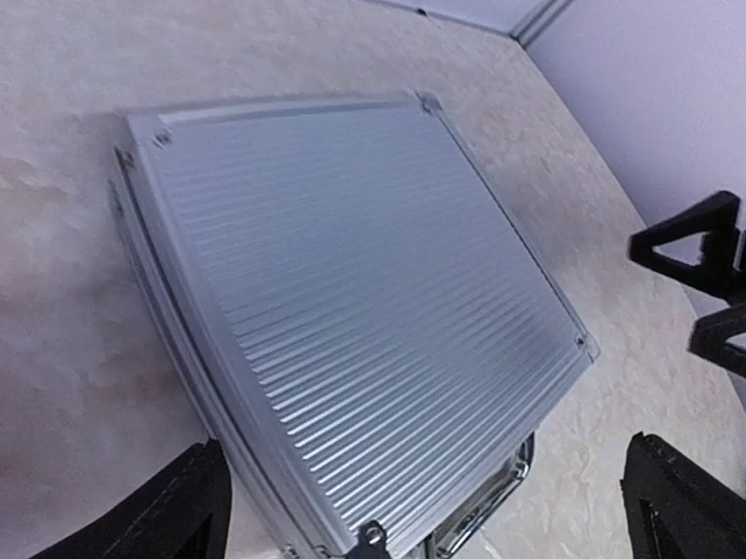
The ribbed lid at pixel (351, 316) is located 101 mm from the end effector's fingertips.
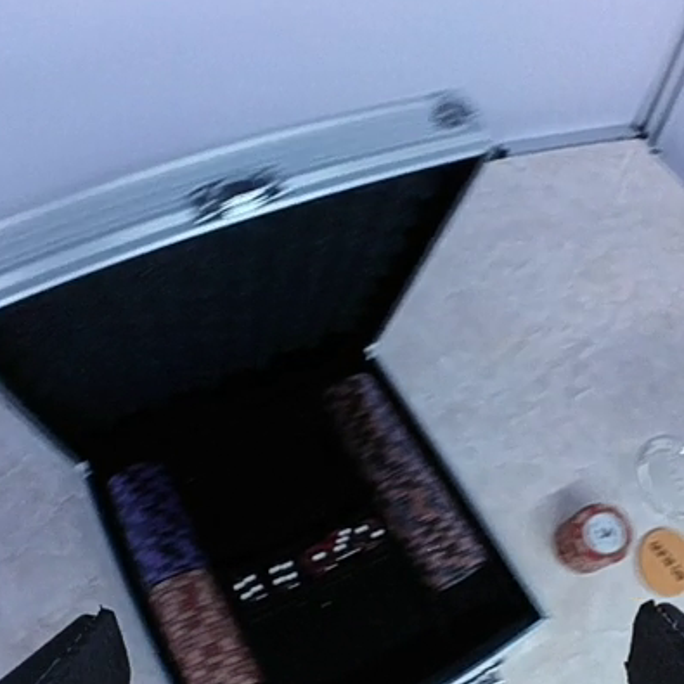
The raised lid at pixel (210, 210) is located 136 mm from the end effector's fingertips.
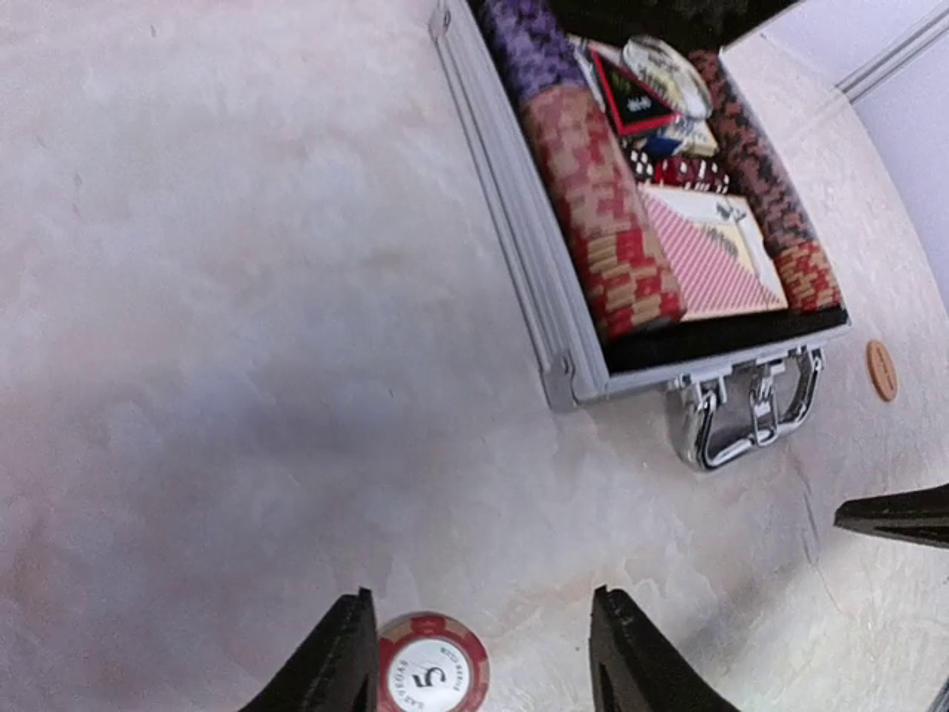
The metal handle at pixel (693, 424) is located 128 mm from the end effector's fingertips.
